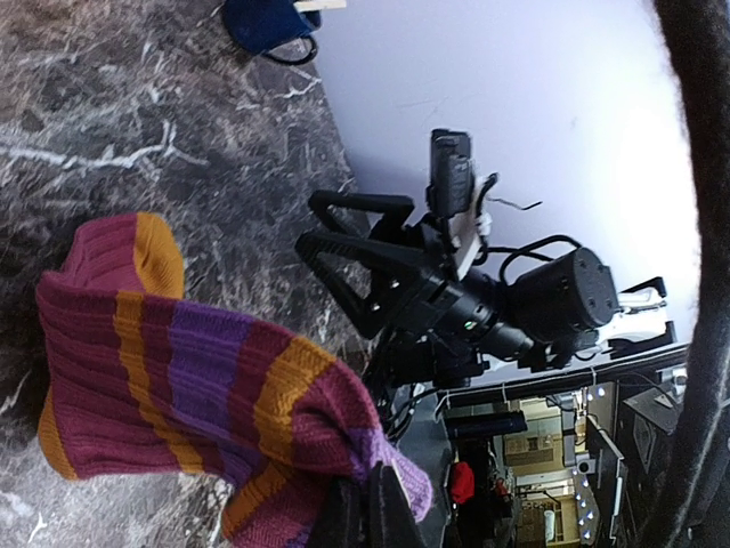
From the viewpoint of this photo, the point at x=118, y=264 is 20.1 cm away.
The point at x=292, y=299 has a depth from the camera of 39.2 cm.
When the point at x=438, y=488 and the point at x=249, y=407 are compared by distance to the camera, the closer is the point at x=249, y=407.
The z-distance from the camera to the point at x=641, y=198 is 58.0 cm.
